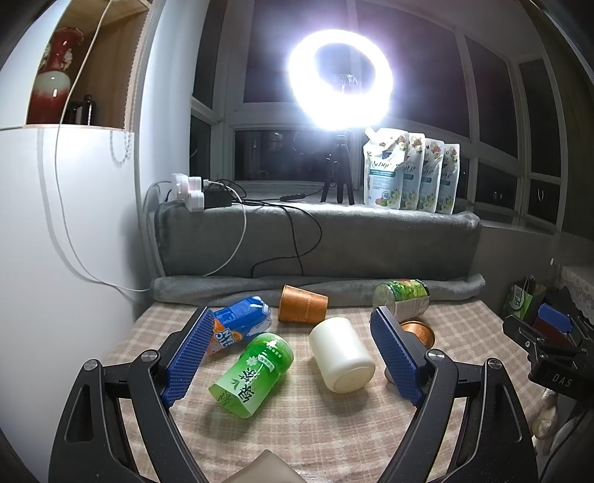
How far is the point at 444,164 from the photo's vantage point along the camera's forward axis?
55.2 centimetres

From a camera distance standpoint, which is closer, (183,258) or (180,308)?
(180,308)

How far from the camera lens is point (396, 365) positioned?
0.258 ft

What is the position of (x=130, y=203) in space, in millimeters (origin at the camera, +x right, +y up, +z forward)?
(-367, 99, 422)

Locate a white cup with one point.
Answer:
(342, 359)

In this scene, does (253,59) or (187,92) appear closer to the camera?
(187,92)

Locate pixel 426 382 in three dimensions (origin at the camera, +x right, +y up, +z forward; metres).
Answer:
(0.049, -0.049, 0.062)

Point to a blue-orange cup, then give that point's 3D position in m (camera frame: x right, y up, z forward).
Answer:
(238, 325), at (-0.083, -0.122, 0.334)

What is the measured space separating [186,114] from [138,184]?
0.342 meters

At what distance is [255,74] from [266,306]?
1.205 meters

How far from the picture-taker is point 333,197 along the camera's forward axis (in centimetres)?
56.9

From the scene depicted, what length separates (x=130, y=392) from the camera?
0.162 ft

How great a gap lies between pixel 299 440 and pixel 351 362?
0.118 meters

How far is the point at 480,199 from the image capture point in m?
1.189

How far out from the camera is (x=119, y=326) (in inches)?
14.39

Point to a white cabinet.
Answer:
(56, 260)

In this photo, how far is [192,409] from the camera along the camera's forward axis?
0.219 m

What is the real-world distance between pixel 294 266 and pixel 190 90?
2.265 feet

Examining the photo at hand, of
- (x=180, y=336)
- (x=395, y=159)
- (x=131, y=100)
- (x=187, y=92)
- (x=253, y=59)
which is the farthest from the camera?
(x=253, y=59)

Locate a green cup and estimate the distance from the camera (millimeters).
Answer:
[254, 372], 238 millimeters

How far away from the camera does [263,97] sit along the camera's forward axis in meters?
1.024
